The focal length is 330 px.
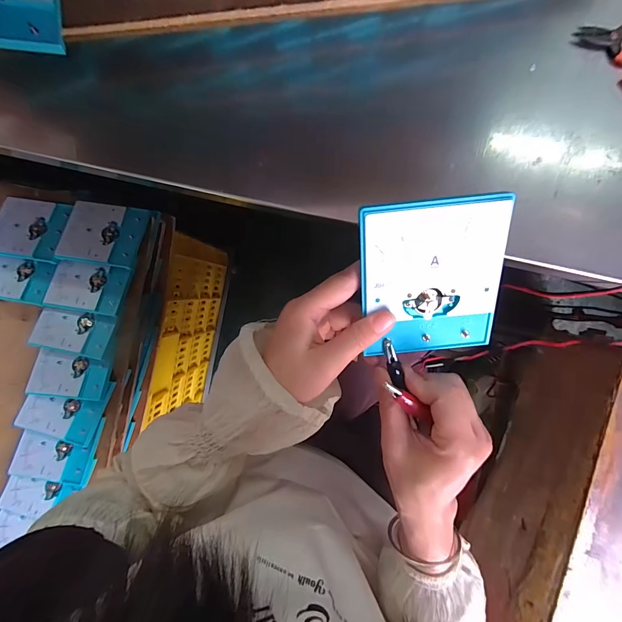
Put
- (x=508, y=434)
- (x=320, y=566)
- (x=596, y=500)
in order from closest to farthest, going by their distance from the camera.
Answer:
1. (x=320, y=566)
2. (x=596, y=500)
3. (x=508, y=434)

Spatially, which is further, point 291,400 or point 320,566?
point 320,566

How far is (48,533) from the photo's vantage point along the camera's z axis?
23.5 centimetres

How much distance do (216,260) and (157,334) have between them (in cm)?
34.7

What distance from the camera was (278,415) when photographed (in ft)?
0.799

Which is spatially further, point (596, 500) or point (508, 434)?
point (508, 434)

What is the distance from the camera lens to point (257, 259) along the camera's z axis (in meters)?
1.056

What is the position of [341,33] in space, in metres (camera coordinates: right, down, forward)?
(0.028, -0.253, 0.299)

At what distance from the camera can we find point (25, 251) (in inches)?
19.02

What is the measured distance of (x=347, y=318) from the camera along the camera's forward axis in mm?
261

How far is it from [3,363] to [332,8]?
677 mm

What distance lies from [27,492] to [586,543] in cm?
75.2

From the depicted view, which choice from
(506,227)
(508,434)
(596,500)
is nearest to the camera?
(506,227)

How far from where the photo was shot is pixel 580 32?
0.834ft

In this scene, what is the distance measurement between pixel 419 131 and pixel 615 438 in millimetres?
426

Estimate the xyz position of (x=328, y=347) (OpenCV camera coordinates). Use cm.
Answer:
(1.3, 2.6, 23.4)

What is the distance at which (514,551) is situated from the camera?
476 mm

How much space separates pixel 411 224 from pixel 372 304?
6.0 cm

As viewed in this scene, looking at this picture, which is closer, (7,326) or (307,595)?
(307,595)

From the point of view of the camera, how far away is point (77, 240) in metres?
0.482

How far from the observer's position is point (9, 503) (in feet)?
1.581

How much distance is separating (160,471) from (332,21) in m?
0.422

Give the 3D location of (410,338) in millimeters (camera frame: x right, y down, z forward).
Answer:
(77, 21, 254)
